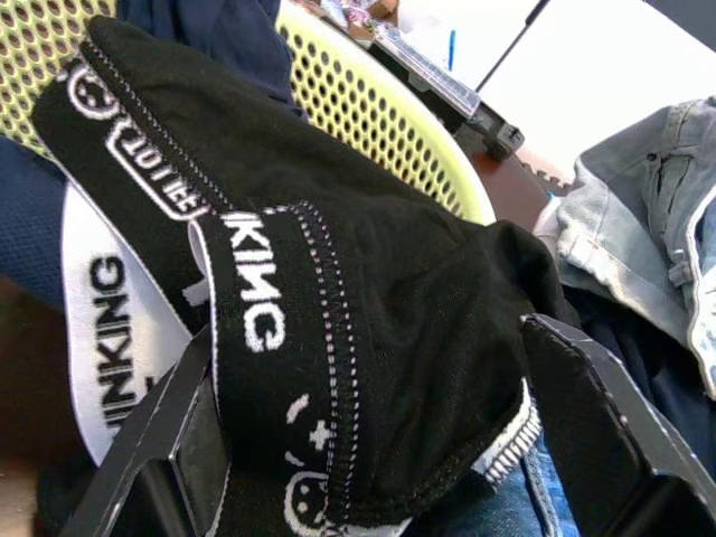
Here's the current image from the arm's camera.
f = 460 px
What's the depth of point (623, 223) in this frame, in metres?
Estimated at 0.332 metres.

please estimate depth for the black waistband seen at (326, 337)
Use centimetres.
Around 8.7 centimetres.

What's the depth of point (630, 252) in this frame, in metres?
It's 0.318 metres away.

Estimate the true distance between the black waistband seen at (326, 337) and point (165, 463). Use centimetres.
Around 3.4 centimetres, point to point.

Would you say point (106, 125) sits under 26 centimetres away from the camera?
yes

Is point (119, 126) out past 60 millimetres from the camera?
yes

